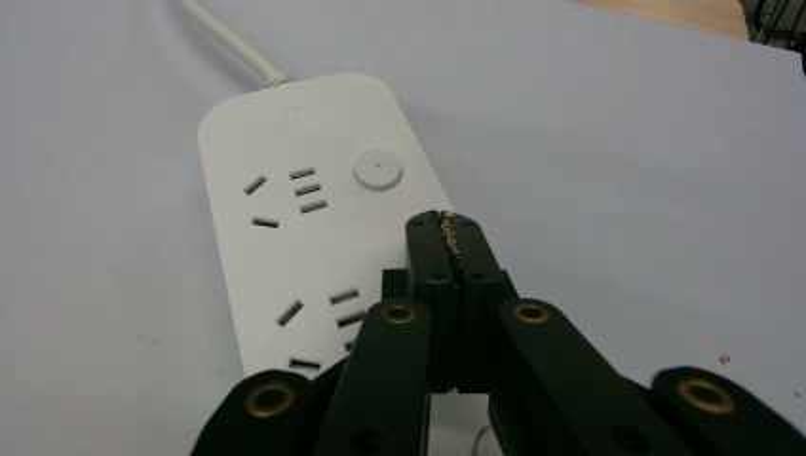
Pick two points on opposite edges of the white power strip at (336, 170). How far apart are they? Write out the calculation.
Real size ≈ 6.6 cm
Edge pixels: (208, 196), (422, 153)
Size in pixels = √((422 - 208)² + (196 - 153)²) = 218 px
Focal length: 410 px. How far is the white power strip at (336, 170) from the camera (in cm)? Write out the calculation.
Depth = focal length · real size / size in pixels = 410 · 6.6 / 218 = 12.4 cm
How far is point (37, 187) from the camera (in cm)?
15.4
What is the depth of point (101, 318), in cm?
13.2
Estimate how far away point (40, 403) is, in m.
0.12
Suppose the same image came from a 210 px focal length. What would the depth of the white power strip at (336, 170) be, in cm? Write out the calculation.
Depth = focal length · real size / size in pixels = 210 · 6.6 / 218 = 6.4 cm
